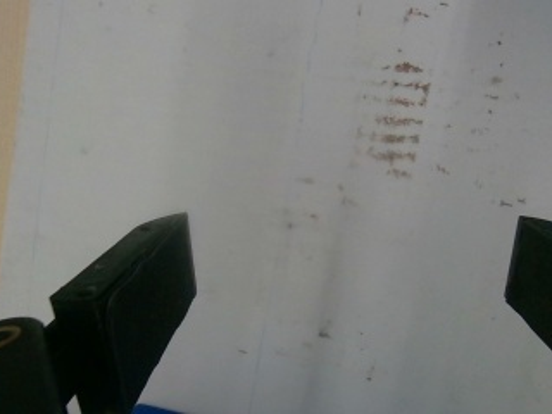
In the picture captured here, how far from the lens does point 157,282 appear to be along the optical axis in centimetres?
8.0

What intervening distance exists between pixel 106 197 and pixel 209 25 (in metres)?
0.139

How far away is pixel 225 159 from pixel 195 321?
4.50 inches

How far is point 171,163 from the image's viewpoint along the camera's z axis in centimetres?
26.4

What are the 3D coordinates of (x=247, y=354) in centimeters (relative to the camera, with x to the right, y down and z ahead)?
(-1.9, 10.2, 26.0)

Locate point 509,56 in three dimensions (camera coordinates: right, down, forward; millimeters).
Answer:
(142, -92, 214)

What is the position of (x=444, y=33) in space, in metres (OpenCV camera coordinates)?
(0.104, -0.107, 0.222)

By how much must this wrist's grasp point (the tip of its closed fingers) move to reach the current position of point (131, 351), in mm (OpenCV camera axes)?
(-47, 18, -42)

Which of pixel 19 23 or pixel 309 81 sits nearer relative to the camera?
pixel 309 81

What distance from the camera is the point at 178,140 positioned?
26.2 centimetres

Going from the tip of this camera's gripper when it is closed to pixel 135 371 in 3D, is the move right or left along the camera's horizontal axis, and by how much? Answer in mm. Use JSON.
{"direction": "left", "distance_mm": 47}

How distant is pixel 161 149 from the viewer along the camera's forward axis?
26.5 centimetres

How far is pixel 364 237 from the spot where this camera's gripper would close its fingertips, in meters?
0.133

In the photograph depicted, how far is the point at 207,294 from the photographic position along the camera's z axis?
0.264m

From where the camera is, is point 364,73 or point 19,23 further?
point 19,23

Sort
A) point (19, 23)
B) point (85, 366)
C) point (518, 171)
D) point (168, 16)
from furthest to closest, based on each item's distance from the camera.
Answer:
point (19, 23), point (168, 16), point (518, 171), point (85, 366)

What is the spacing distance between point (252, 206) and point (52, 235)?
15.1 centimetres

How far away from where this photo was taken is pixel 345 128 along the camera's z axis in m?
0.238

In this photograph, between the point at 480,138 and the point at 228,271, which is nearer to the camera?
the point at 480,138

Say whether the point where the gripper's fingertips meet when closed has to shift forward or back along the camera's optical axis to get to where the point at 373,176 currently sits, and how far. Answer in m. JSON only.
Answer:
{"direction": "forward", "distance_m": 0.124}

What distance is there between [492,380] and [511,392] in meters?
0.014

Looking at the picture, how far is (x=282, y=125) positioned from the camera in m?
0.246

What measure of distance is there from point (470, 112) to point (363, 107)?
0.066 m

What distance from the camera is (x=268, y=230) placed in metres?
0.252

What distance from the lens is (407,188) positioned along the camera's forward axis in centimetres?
23.1

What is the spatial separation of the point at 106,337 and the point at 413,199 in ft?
0.672

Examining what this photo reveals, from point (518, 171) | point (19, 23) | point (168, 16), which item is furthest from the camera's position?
point (19, 23)
